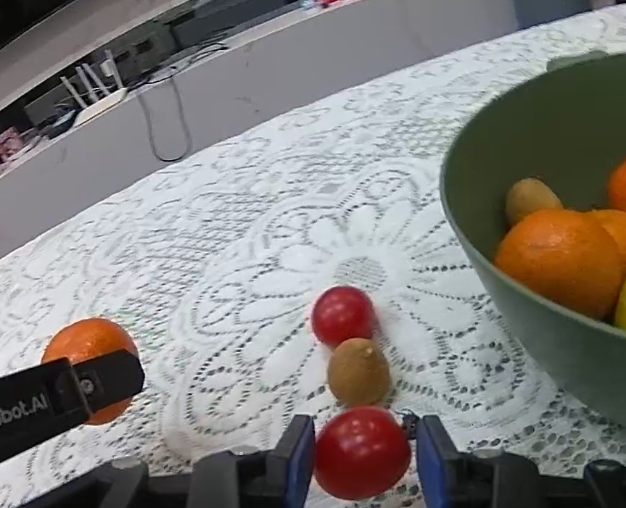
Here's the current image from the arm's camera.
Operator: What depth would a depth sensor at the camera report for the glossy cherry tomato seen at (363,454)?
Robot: It's roughly 13.1 cm from the lens.
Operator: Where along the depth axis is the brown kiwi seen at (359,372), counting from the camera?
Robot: The brown kiwi seen at (359,372) sits about 22.0 cm away.
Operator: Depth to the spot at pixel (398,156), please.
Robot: 39.8 cm, roughly.
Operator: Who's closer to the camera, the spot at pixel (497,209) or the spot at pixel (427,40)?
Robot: Pretty sure it's the spot at pixel (497,209).
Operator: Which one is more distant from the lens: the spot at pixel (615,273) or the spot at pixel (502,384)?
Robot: The spot at pixel (502,384) is farther.
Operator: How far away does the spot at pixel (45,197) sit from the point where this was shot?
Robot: It's roughly 177.1 cm from the lens.
